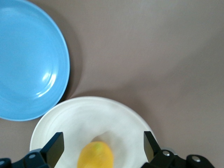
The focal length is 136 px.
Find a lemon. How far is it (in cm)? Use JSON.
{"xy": [95, 156], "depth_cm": 20.6}
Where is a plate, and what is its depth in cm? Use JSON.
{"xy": [73, 117], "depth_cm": 24.7}
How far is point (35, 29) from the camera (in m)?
0.231
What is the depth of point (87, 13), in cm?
22.6
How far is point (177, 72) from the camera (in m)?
0.229
